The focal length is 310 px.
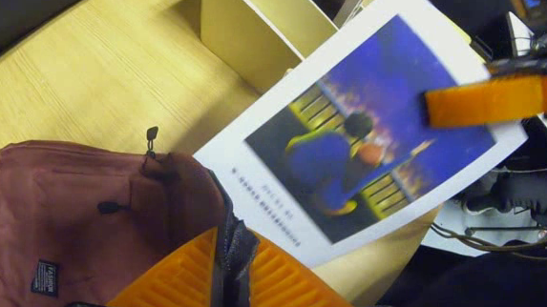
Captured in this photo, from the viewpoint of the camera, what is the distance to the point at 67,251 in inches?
10.35

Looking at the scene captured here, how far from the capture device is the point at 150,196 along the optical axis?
30.8 centimetres

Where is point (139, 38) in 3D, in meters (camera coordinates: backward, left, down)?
(-0.444, 0.222, -0.218)

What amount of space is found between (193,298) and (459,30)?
108.2cm

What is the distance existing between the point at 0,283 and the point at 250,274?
0.316 m

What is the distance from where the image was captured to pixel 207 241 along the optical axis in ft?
0.414

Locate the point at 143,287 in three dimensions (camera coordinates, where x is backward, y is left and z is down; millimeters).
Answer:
(-90, 42, 54)

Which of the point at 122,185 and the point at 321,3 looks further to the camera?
the point at 321,3

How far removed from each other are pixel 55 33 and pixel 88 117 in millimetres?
209

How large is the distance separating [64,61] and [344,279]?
23.65 inches

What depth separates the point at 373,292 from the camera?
0.444 metres

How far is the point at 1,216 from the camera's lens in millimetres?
229

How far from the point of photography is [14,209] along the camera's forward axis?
23.9 cm

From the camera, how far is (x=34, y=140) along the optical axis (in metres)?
0.251

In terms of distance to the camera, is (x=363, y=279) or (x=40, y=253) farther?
(x=363, y=279)

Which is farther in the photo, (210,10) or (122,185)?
(210,10)

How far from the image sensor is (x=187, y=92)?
17.42 inches
